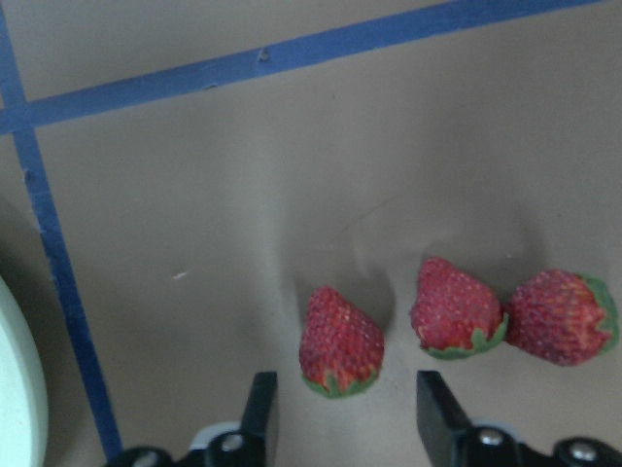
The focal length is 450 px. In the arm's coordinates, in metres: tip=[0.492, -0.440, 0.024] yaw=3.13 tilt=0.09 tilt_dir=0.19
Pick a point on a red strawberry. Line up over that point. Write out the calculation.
Red strawberry: at (342, 344)
Spot straight below the gripper: (348, 372)
Offset right in the picture: about 0.000 m
Offset up in the picture: about 0.023 m
Picture right, in the arm's axes = (cos(yaw), sin(yaw)) = (cos(3.13), sin(3.13)) = (-1.000, 0.012)
Picture up, in the arm's axes = (-sin(yaw), cos(yaw)) = (-0.012, -1.000)
Move = offset right * picture right + offset up * picture up = 0.000 * (-1.000, 0.012) + 0.023 * (-0.012, -1.000) = (0.000, -0.023) m
Goal = tip + move = (0.492, -0.440) + (0.000, -0.023) = (0.492, -0.463) m
Length of the move = sqrt(0.000^2 + (-0.023)^2) = 0.023 m
Lined up already (within 0.02 m)? 0.023 >= 0.02, so no
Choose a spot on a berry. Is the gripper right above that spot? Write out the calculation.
Berry: at (459, 321)
Spot straight below the gripper: (348, 372)
Offset right in the picture: about 0.037 m
Offset up in the picture: about 0.030 m
Picture right, in the arm's axes = (cos(yaw), sin(yaw)) = (cos(3.13), sin(3.13)) = (-1.000, 0.012)
Picture up, in the arm's axes = (-sin(yaw), cos(yaw)) = (-0.012, -1.000)
Move = offset right * picture right + offset up * picture up = 0.037 * (-1.000, 0.012) + 0.030 * (-0.012, -1.000) = (-0.037, -0.030) m
Goal = tip + move = (0.492, -0.440) + (-0.037, -0.030) = (0.455, -0.470) m
Length of the move = sqrt((-0.037)^2 + (-0.030)^2) = 0.048 m
Lined up (within 0.02 m)? 0.048 >= 0.02, so no
